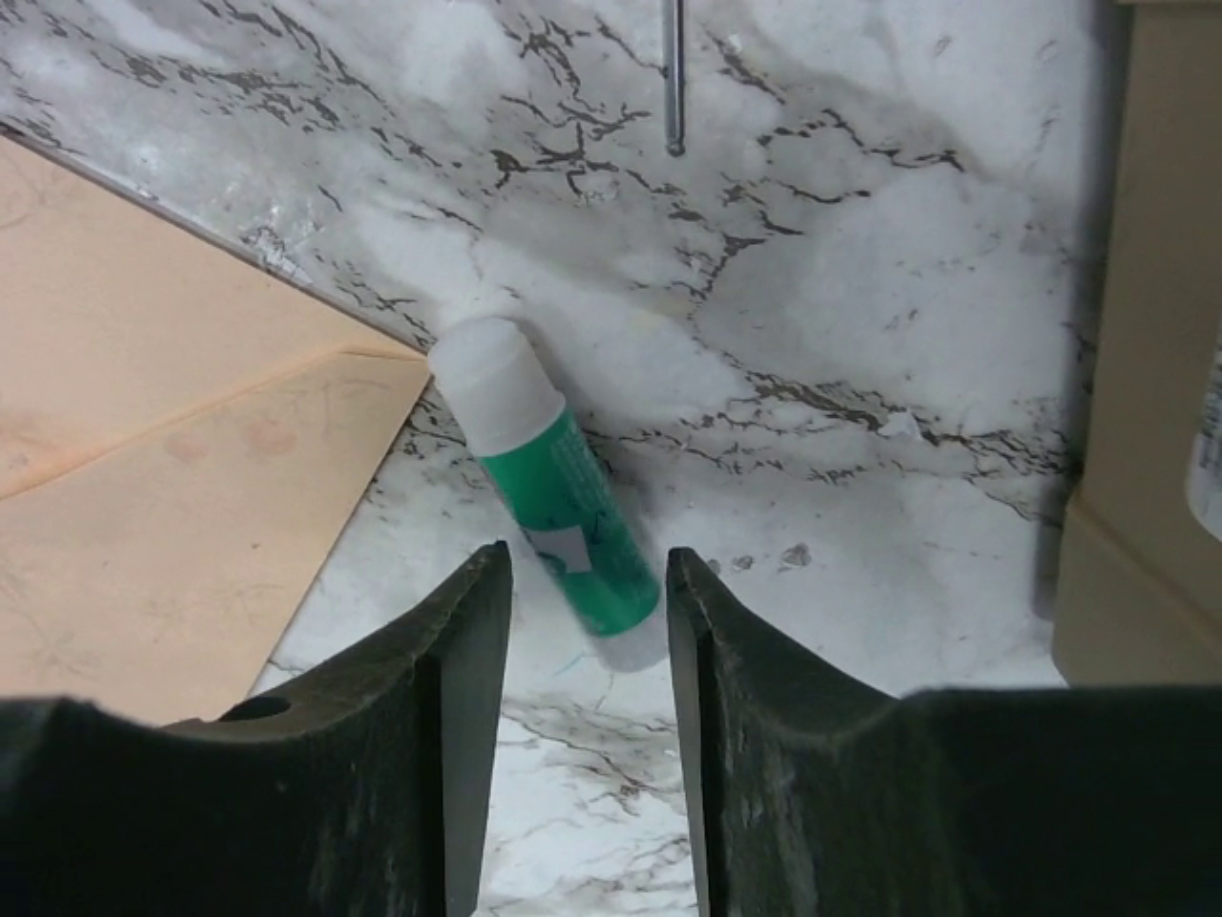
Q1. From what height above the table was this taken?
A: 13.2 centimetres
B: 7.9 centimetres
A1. A

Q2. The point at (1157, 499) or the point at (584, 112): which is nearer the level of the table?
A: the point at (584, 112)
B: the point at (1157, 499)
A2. A

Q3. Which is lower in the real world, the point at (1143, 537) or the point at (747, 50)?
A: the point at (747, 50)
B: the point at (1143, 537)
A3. A

